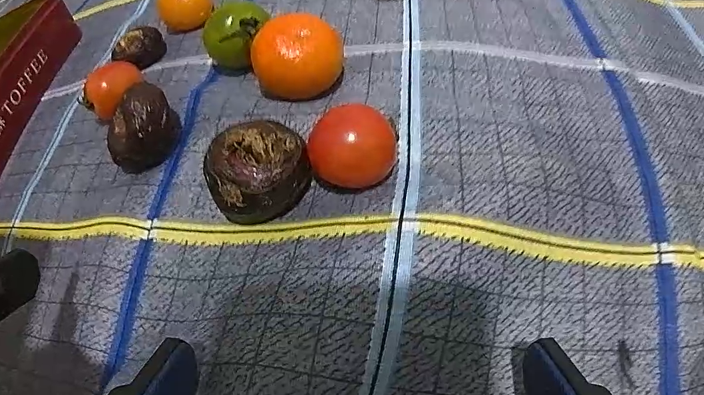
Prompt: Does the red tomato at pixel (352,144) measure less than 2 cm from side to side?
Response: No.

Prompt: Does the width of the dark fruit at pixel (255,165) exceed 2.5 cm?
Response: Yes.

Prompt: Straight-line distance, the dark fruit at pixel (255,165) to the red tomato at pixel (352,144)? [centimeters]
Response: 3.4 cm.

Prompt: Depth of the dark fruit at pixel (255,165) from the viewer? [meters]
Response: 0.139 m.

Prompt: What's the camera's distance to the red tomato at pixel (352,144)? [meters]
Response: 0.136 m.

